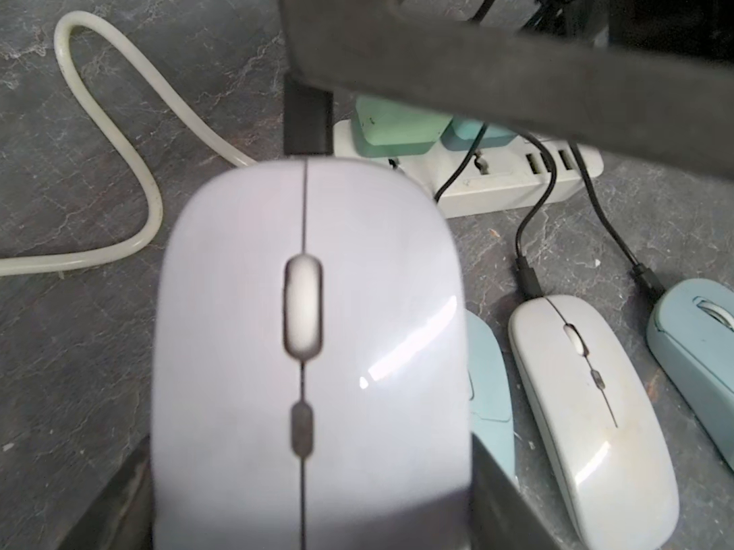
Q1. Could you tell me how far apart the power strip near (494, 182) and the lilac mouse near (309, 368) really are, in cm?
A1. About 20.0 cm.

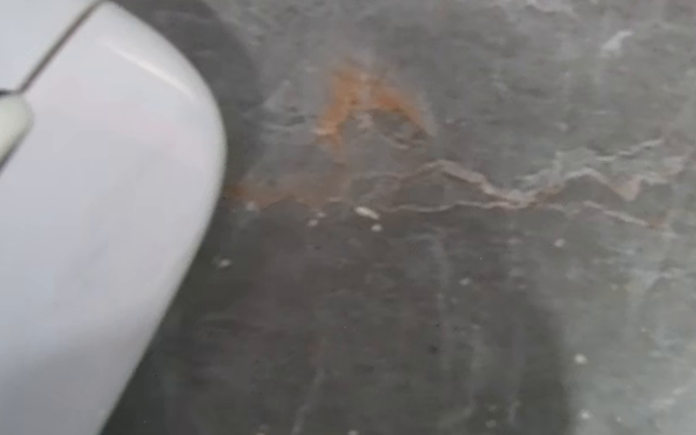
Q2. Could you tell me how far apart point (304, 3) and point (627, 3) really are, in cm?
A2. About 5.7 cm.

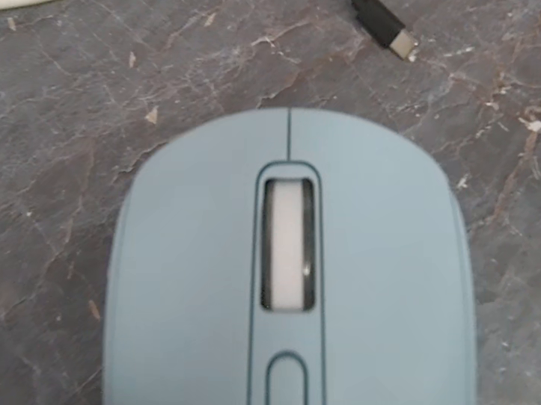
Q3. Could you tell me how far apart the loose plug near (396, 36) and point (145, 151) really are, in cm?
A3. About 9.7 cm.

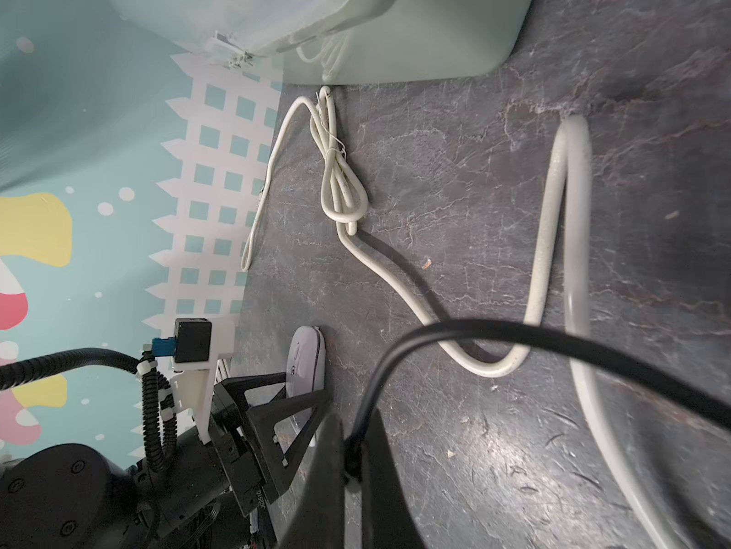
Q4. Could you tell me how far apart point (357, 288) and point (263, 88) really are, in cm?
A4. About 43.4 cm.

